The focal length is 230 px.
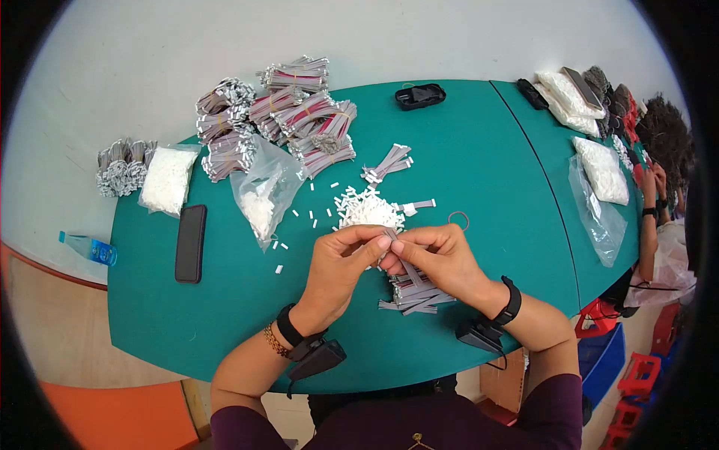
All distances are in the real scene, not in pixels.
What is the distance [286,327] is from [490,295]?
0.237 meters

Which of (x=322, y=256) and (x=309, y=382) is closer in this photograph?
(x=322, y=256)

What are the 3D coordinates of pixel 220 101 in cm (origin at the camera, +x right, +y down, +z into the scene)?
(-26.4, -23.6, 36.4)

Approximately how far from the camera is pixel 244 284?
0.350 meters

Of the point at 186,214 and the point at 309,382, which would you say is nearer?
the point at 309,382

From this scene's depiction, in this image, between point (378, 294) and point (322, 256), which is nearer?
point (322, 256)

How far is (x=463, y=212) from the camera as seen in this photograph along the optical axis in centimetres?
35.0

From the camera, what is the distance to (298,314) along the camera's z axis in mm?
233

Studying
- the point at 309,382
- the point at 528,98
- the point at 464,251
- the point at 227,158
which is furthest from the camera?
the point at 528,98

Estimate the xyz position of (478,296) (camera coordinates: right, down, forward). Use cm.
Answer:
(14.0, 8.5, 21.5)

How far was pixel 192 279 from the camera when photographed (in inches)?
14.04

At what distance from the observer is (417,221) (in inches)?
14.10

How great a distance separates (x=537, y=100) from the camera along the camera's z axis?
0.415m

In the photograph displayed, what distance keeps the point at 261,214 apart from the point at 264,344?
0.211 metres

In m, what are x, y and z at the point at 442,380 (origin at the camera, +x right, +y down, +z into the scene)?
(0.218, 0.384, 0.417)

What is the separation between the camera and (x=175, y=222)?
39.9 centimetres

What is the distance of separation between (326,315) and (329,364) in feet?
0.184

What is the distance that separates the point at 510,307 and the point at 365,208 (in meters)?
0.256

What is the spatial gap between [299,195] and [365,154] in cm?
13.7

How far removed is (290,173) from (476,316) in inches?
12.79

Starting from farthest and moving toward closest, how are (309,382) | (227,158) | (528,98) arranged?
1. (528,98)
2. (227,158)
3. (309,382)

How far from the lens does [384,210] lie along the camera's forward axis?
0.361 meters

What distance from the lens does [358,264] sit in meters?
0.232
